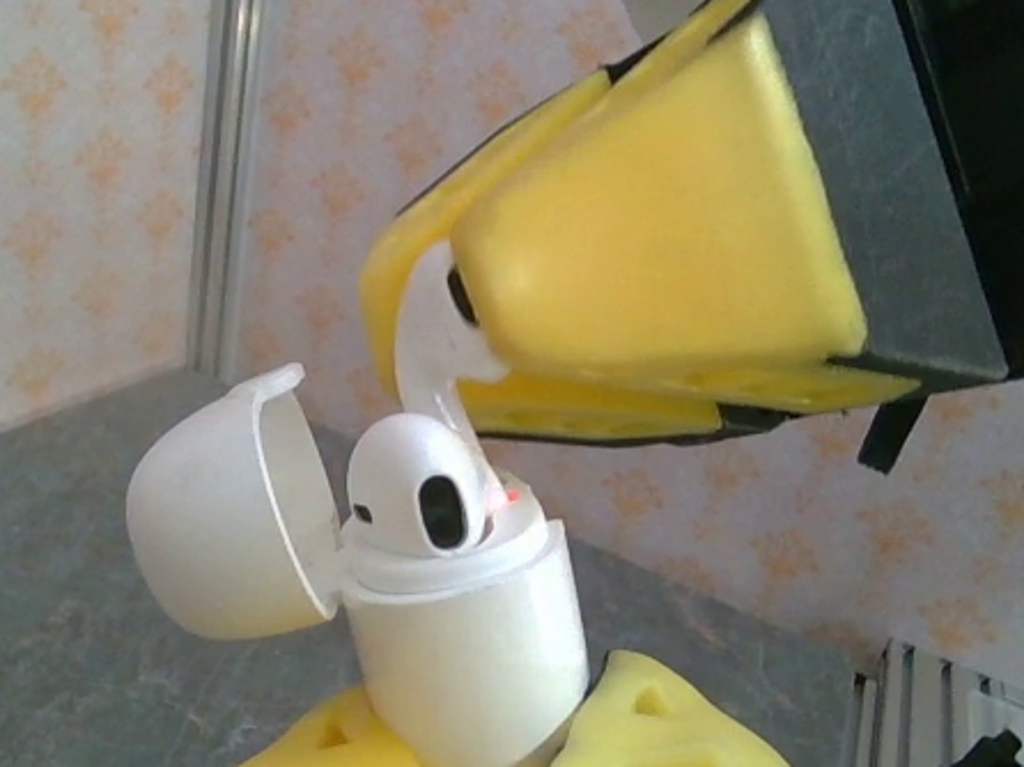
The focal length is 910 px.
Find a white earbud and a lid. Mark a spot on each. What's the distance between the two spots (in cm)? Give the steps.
White earbud: at (419, 490), depth ≈ 7.2 cm
Lid: at (228, 508), depth ≈ 7.0 cm
Gap across the image ≈ 1.5 cm
Depth gap = 7.2 - 7.0 = 0.2 cm
Distance = √(gap across the image² + depth gap²) = √(1.5² + 0.2²) = 1.5 cm
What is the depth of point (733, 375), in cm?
10.1
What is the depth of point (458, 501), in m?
0.073
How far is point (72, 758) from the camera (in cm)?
49.1
